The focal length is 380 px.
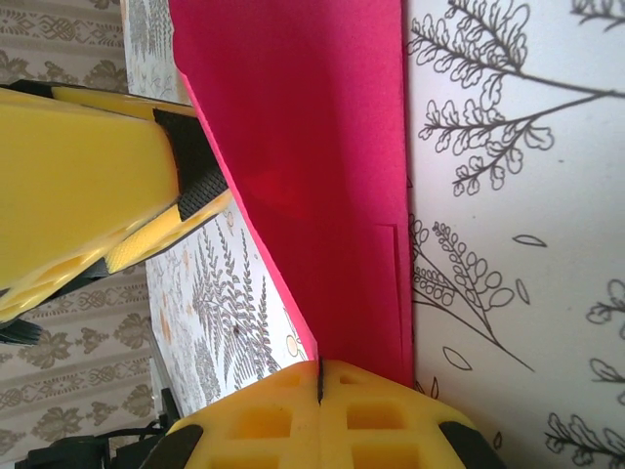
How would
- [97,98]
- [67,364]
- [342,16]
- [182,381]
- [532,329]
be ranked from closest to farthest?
[532,329]
[342,16]
[97,98]
[182,381]
[67,364]

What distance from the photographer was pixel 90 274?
0.123 meters

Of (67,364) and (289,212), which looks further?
(67,364)

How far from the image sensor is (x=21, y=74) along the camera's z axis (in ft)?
1.790

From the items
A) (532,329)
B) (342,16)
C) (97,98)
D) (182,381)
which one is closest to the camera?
(532,329)

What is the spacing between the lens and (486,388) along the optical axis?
66 mm

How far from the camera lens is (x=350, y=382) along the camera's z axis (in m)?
0.079

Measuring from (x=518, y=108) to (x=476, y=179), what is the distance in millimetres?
12

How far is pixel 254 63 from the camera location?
0.294 ft

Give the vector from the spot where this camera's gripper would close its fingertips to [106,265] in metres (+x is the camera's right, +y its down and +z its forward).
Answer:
(-0.067, -0.026, 0.027)

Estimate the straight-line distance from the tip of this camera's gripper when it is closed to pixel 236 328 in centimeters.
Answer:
11.1

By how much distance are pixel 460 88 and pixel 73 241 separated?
7.2 centimetres

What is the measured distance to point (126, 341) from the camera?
2.226ft

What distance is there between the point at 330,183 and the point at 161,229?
5.2cm

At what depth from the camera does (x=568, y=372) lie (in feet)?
0.176

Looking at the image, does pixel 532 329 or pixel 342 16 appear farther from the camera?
pixel 342 16

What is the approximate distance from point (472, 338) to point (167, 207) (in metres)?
0.062

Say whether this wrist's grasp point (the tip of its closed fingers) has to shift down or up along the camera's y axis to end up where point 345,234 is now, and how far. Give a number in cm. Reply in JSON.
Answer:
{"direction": "up", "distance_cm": 3.5}

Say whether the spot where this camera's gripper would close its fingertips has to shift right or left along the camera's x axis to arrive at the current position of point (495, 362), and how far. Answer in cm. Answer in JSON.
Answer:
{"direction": "right", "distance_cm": 2.9}

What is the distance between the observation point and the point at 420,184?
0.074 meters

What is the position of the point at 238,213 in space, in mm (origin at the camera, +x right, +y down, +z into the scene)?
(-34, -9, 171)

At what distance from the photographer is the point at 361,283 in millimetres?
86

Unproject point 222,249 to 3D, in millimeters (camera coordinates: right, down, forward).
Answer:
(-49, 8, 201)

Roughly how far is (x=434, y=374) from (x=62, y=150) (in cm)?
8.0

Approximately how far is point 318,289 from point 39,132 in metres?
0.062

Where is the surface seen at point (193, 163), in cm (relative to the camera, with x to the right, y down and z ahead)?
(-3.1, -1.8, 9.7)
